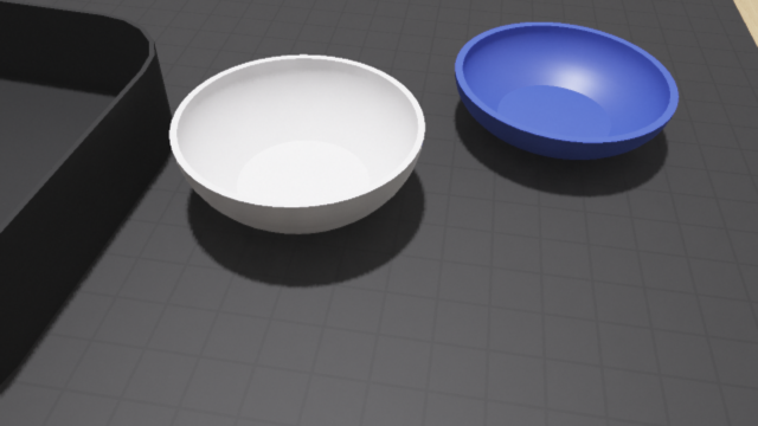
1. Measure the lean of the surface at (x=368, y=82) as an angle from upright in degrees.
10°
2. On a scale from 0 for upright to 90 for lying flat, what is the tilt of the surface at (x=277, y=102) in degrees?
34°
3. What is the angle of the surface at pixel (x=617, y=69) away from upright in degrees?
38°
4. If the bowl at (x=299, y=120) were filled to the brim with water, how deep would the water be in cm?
3.4 cm
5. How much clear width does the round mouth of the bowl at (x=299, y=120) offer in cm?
10.1 cm
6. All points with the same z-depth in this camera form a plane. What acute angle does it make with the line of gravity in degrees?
44°
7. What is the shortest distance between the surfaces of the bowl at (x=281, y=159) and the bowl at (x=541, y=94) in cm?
3.2 cm
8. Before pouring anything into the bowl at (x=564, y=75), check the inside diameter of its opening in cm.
10.2 cm
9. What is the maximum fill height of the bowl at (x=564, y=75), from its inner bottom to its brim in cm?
2.5 cm
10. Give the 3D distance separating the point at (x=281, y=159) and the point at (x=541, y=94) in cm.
14.9 cm
